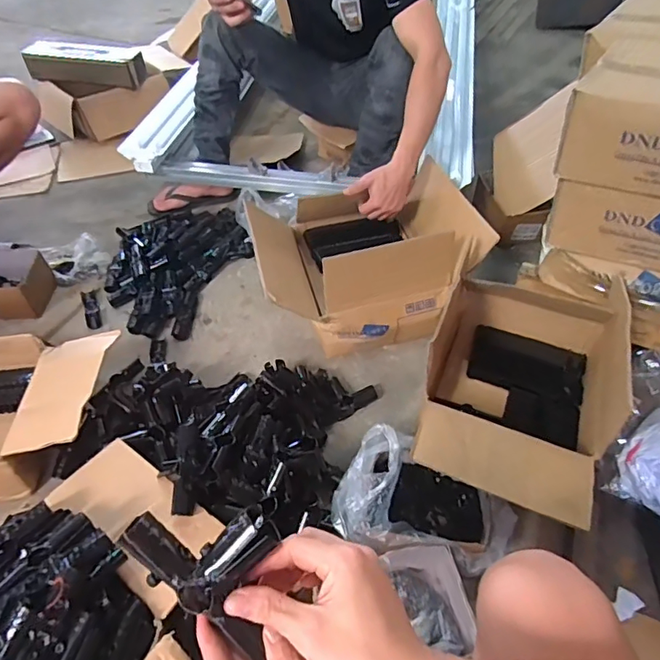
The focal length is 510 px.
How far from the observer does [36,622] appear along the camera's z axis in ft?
1.861

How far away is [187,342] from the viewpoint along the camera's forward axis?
1.124 metres

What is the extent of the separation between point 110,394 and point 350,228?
65.9 centimetres

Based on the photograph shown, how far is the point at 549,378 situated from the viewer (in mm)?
989

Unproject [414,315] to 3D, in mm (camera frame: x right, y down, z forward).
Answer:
(174, -29, 1039)

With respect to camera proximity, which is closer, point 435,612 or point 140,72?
point 435,612

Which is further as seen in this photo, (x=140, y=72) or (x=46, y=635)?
(x=140, y=72)

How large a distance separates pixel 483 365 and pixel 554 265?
0.777 feet

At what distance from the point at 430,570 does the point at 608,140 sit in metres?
0.705

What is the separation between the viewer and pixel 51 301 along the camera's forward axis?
1199mm

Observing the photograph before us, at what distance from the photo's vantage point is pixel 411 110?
1.029 m

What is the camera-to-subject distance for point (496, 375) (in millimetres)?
1018

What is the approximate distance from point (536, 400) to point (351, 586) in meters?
0.737

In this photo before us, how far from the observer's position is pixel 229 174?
1306 millimetres

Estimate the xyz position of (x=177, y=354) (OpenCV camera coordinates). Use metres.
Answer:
(-0.331, 0.053, 1.102)

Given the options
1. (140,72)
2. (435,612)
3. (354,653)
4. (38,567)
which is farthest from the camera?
(140,72)

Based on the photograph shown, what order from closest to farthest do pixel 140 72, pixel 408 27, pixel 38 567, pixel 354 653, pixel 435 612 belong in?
pixel 354 653 → pixel 38 567 → pixel 435 612 → pixel 408 27 → pixel 140 72

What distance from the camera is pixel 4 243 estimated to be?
127.0 cm

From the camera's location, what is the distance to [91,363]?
886 mm

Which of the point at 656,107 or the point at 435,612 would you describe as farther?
the point at 435,612

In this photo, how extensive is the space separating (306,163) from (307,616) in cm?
146.4

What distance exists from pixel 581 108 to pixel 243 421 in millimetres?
690

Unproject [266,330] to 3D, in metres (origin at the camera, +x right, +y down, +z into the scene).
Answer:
(-0.143, 0.001, 1.136)
